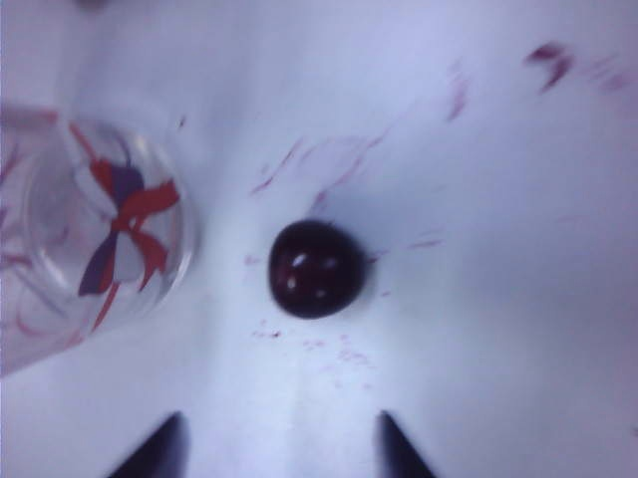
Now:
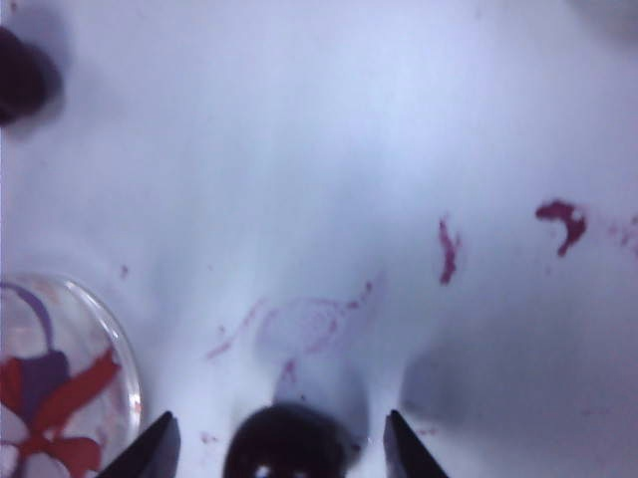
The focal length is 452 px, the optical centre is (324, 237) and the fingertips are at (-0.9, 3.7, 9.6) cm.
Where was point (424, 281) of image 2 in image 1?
[435, 119]
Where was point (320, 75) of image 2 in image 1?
out of view
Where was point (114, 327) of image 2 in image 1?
[173, 169]
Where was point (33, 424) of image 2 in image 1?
[121, 209]
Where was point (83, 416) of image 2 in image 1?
[154, 223]
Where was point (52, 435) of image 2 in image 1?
[134, 224]
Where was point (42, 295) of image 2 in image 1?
[120, 131]
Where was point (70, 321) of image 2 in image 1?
[141, 155]
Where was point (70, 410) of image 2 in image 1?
[146, 213]
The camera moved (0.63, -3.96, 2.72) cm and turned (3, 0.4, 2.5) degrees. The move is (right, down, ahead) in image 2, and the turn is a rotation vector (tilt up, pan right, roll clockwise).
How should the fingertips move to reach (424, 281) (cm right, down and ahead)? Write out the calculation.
Same point in image 1: (435, 119)
Lens distortion: small
With the camera's turn undone = (435, 119) rotated by (-3, -0.4, -2.5) degrees = (426, 140)
Shift in y = 140 - 281 = -141 px
Pixels from centre = 140 - 237 = -97 px
Depth = (focal length * move down - pixels from centre * move ahead) / shift = (452 * (-3.96) - (-97) * 2.72) / (-141) = (-1789.92 - (-263.84)) / (-141) = -1526.08 / (-141) = 10.8 cm
Right of the camera = (x - centre x) * depth / focal length = (424 - 324) * 10.8 / 452 = 2.4 cm
Down from the camera = (y - centre y) * depth / focal length = (281 - 237) * 10.8 / 452 = 1.1 cm
From the fingertips = (right, down, depth) - fingertips = (2.4, 1.1, 10.8) - (-0.9, 3.7, 9.6) = (3.3, -2.6, 1.2) cm
Between the fingers? no
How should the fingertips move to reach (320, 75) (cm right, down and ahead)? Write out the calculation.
Same point in image 1: out of view, so can't triangulate
Depth ≈ 11.2 cm
Right of the camera = (x - centre x) * depth / focal length = (320 - 324) * 11.2 / 452 = -0.1 cm
Down from the camera = (y - centre y) * depth / focal length = (75 - 237) * 11.2 / 452 = -4.0 cm
From the fingertips = (right, down, depth) - fingertips = (-0.1, -4.0, 11.2) - (-0.9, 3.7, 9.6) = (0.8, -7.7, 1.6) cm
Between the fingers? no
